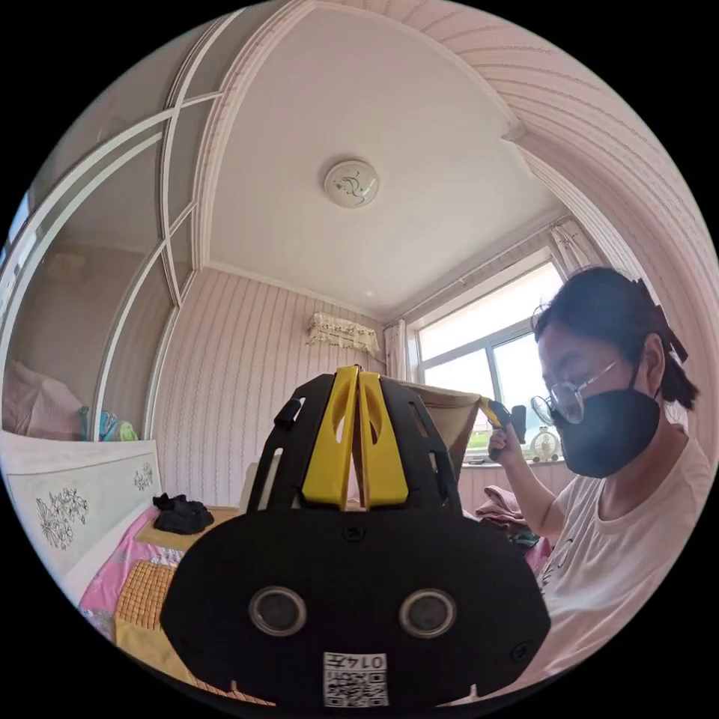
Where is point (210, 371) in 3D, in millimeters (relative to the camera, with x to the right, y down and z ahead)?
(-1517, 46, 1769)

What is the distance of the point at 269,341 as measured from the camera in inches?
88.61

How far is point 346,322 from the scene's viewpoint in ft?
9.284

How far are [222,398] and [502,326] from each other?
10.649 ft

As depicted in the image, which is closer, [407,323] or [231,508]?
[231,508]

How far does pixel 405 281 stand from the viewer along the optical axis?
2616mm

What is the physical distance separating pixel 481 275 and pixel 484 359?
1037 millimetres

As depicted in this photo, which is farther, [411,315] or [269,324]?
[411,315]

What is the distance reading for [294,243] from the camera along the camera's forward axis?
6.340 feet

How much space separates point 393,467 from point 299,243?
2395mm

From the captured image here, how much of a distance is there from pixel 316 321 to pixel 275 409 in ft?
3.878

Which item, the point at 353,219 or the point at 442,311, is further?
the point at 442,311

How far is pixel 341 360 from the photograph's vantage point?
2.780m

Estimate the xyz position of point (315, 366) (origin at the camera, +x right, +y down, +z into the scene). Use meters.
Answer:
(-0.577, -0.008, 2.546)

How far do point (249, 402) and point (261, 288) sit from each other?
1389 mm

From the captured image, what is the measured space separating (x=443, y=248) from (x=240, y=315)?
241.6cm

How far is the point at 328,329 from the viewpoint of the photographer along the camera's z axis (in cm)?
267.0

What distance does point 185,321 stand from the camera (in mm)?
1689

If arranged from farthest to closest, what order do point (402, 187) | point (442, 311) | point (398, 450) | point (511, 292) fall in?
1. point (442, 311)
2. point (511, 292)
3. point (402, 187)
4. point (398, 450)

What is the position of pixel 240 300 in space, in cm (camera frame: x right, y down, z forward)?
(-141.6, -77.3, 213.6)

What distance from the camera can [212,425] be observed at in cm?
166.7

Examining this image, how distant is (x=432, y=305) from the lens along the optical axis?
9.385 ft

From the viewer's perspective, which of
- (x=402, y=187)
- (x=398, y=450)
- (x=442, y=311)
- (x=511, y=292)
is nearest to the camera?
(x=398, y=450)
